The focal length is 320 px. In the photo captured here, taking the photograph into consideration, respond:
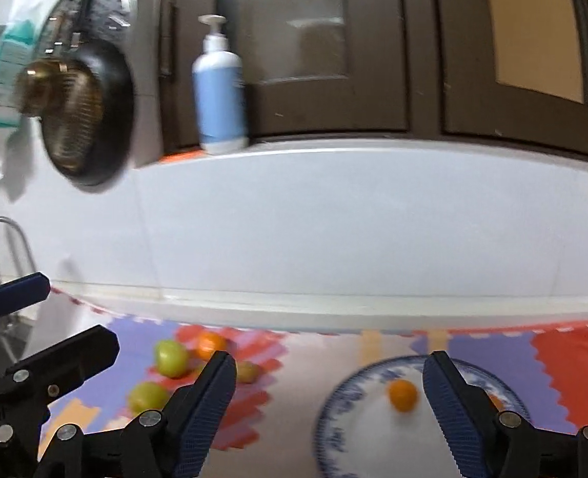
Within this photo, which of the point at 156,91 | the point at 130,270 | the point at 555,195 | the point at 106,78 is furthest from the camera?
the point at 130,270

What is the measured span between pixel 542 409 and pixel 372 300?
257 millimetres

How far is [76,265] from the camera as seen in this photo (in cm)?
50.5

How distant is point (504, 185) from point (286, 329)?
0.335 m

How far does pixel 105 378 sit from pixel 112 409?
67 mm

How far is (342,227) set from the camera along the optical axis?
0.369m

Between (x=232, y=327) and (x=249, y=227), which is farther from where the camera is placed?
(x=232, y=327)

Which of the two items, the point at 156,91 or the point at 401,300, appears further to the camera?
the point at 156,91

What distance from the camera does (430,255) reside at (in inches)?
14.03

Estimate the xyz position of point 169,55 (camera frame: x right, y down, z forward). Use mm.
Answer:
(-192, -276, 391)

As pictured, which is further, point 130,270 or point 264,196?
point 130,270

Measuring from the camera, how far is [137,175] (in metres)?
0.404

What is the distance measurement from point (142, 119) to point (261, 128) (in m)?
0.179

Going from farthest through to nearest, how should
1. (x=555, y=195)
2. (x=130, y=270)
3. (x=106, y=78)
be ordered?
(x=130, y=270), (x=106, y=78), (x=555, y=195)

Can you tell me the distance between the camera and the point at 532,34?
0.277m

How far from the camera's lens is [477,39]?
30.3 cm

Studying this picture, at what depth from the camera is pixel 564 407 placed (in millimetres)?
216

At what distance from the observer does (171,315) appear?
0.460m

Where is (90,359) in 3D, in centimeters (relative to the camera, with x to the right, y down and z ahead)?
(-8.6, 4.7, 10.5)

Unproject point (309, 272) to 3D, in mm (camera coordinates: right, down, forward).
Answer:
(19, 42, 400)

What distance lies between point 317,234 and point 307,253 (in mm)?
28

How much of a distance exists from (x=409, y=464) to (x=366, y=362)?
149 mm

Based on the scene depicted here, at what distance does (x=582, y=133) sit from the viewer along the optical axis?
0.298 m
